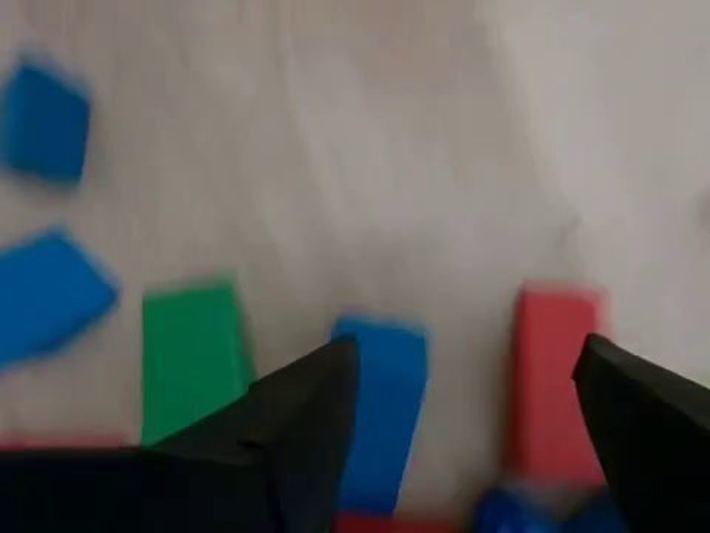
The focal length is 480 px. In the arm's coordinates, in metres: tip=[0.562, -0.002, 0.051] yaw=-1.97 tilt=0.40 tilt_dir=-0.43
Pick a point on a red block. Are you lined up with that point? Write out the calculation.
Red block: at (553, 369)
Spot straight below the gripper: (457, 331)
Offset right in the picture ~ 0.029 m
Offset up in the picture ~ -0.010 m
Picture right, in the arm's axes = (cos(yaw), sin(yaw)) = (cos(-1.97), sin(-1.97)) = (-0.389, -0.921)
Picture up, in the arm's axes = (-sin(yaw), cos(yaw)) = (0.921, -0.389)
Move = offset right * picture right + offset up * picture up = 0.029 * (-0.389, -0.921) + (-0.010) * (0.921, -0.389) = (-0.020, -0.023) m
Goal = tip + move = (0.562, -0.002) + (-0.020, -0.023) = (0.542, -0.025) m
Length of the move = sqrt((-0.020)**2 + (-0.023)**2) = 0.030 m
Lined up (within 0.02 m)? 0.030 >= 0.02, so no
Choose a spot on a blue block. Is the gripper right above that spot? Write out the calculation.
Blue block: at (382, 399)
Spot straight below the gripper: (457, 331)
Offset right in the picture ~ -0.023 m
Offset up in the picture ~ -0.017 m
Picture right, in the arm's axes = (cos(yaw), sin(yaw)) = (cos(-1.97), sin(-1.97)) = (-0.389, -0.921)
Picture up, in the arm's axes = (-sin(yaw), cos(yaw)) = (0.921, -0.389)
Move = offset right * picture right + offset up * picture up = -0.023 * (-0.389, -0.921) + (-0.017) * (0.921, -0.389) = (-0.007, 0.028) m
Goal = tip + move = (0.562, -0.002) + (-0.007, 0.028) = (0.555, 0.026) m
Length of the move = sqrt((-0.007)**2 + 0.028**2) = 0.029 m
Lined up (within 0.02 m)? 0.029 >= 0.02, so no
